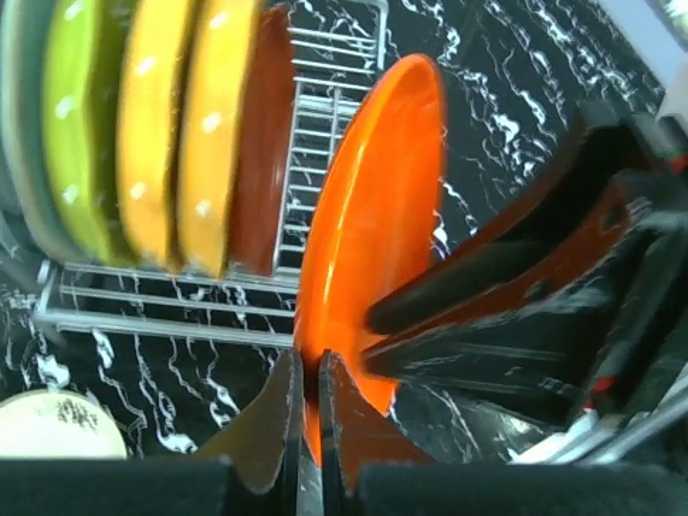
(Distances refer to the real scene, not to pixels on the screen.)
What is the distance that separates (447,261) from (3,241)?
23.6cm

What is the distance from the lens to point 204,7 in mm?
272

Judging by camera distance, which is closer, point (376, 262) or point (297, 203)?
point (376, 262)

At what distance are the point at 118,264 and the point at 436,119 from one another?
0.20m

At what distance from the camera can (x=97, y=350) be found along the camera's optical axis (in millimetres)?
541

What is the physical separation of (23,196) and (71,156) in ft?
0.10

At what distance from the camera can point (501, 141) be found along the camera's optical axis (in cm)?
72.0

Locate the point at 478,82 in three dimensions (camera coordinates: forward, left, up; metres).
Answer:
(0.748, -0.177, 0.231)

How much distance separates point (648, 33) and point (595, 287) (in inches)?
31.76

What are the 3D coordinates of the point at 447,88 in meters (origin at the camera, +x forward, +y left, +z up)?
(0.736, -0.134, 0.220)

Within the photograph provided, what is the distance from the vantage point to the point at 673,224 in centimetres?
14.6

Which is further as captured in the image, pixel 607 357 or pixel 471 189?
pixel 471 189

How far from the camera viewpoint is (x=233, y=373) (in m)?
0.56

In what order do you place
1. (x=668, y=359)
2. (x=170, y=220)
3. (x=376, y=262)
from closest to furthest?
(x=668, y=359)
(x=376, y=262)
(x=170, y=220)

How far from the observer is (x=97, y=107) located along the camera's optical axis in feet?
0.85

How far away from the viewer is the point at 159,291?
0.57 metres

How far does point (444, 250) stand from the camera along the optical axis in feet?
2.13

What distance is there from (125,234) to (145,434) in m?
0.30

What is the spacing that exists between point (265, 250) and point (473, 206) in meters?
0.38

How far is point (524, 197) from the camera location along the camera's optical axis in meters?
0.21

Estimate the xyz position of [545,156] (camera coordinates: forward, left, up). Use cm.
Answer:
(72.2, -25.7, 12.9)

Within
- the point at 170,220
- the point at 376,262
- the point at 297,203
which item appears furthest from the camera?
the point at 297,203

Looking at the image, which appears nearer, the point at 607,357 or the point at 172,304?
the point at 607,357
